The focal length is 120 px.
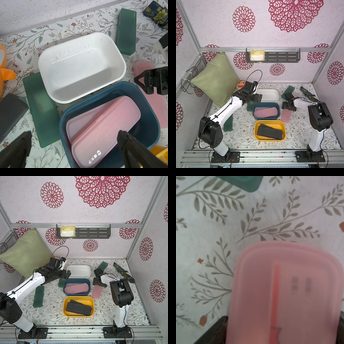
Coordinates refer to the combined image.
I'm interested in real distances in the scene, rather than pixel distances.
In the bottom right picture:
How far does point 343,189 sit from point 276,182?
0.171 feet

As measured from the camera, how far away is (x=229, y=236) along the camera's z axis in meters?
0.100

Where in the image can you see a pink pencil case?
(285, 298)

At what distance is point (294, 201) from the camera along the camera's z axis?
0.294 feet

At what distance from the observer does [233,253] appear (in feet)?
0.331

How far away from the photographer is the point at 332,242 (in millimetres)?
88

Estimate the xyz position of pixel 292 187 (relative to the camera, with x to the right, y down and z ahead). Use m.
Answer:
(0.025, -0.052, 0.089)

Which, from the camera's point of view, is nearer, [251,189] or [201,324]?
[251,189]

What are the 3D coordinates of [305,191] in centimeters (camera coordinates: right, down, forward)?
(3.5, -5.0, 8.7)

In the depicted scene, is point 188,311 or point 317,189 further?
point 188,311

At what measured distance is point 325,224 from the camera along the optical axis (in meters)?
0.087

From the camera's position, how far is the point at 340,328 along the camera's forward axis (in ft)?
0.248

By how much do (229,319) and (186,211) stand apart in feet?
0.267

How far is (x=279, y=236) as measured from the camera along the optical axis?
9.4 cm

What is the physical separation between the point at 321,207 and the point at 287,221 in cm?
2.9

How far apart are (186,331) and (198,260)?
0.056 m

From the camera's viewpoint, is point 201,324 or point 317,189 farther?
point 201,324

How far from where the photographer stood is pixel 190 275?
0.108 m
